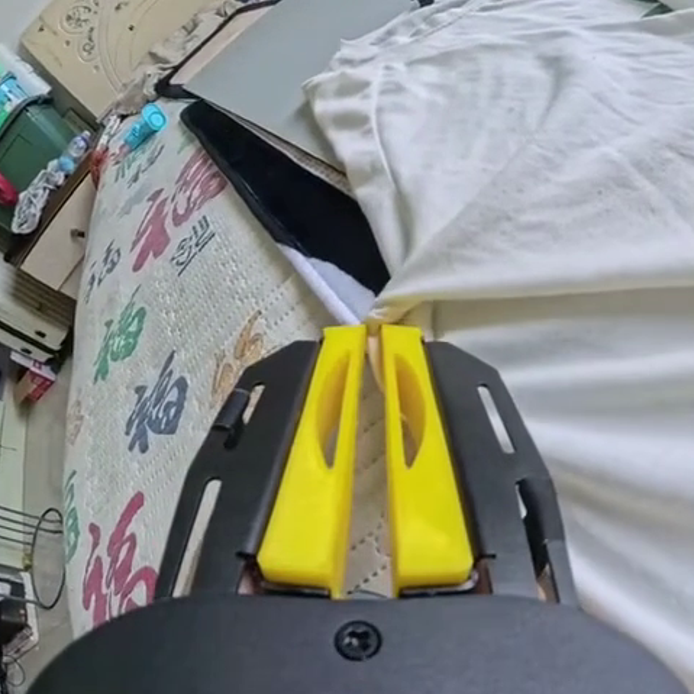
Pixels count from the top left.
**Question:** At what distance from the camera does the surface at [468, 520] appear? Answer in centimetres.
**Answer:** The depth is 6.9 centimetres.

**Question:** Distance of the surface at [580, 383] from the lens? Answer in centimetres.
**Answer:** Close to 15.2 centimetres.

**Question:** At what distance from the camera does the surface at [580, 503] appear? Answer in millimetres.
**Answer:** Looks like 135 millimetres.

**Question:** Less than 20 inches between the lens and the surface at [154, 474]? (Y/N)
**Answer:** Y

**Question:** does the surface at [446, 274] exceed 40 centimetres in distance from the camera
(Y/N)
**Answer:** N

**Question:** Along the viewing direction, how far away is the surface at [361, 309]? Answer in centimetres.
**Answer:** It's 24.1 centimetres away.

